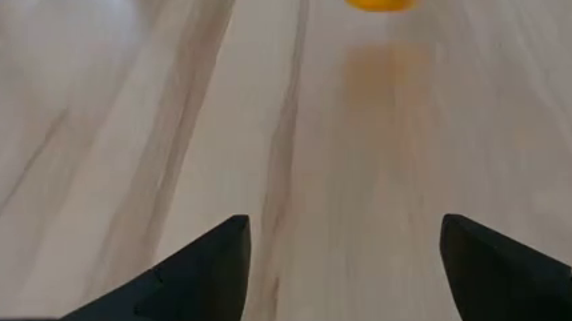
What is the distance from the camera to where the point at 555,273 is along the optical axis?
0.228ft

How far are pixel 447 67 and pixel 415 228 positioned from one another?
3.89 inches

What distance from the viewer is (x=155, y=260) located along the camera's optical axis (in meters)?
0.159

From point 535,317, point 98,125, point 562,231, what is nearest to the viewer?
point 535,317

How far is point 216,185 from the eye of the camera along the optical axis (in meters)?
0.179

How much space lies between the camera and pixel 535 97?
7.66 inches

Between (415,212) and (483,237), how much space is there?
0.076 meters

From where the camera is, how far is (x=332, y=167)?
0.179 metres

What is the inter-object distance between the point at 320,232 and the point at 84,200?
0.099 metres

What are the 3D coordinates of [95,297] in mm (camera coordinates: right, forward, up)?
(-66, 152, -48)

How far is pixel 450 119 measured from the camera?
0.627 feet

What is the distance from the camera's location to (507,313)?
75mm

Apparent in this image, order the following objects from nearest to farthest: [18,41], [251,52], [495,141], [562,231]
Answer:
1. [562,231]
2. [495,141]
3. [251,52]
4. [18,41]

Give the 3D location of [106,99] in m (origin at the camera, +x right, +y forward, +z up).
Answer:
(-0.092, 0.223, 0.031)

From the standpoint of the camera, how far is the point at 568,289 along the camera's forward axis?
0.064 metres

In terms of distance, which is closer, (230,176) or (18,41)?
(230,176)

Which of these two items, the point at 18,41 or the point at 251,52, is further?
the point at 18,41

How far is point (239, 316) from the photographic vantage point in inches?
3.69

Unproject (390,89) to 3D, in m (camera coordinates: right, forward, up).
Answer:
(0.051, 0.207, 0.034)

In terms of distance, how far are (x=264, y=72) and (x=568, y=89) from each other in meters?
0.147

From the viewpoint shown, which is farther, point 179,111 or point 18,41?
point 18,41

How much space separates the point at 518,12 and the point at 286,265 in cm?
20.1

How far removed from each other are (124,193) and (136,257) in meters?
0.032
